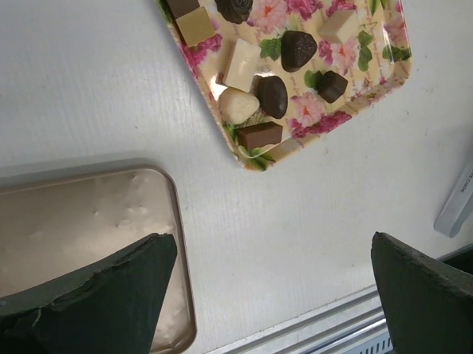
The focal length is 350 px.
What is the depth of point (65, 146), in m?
0.249
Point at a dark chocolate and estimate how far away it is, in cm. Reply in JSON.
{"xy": [297, 43], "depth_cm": 28.6}
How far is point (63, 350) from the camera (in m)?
0.074
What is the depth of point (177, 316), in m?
0.326
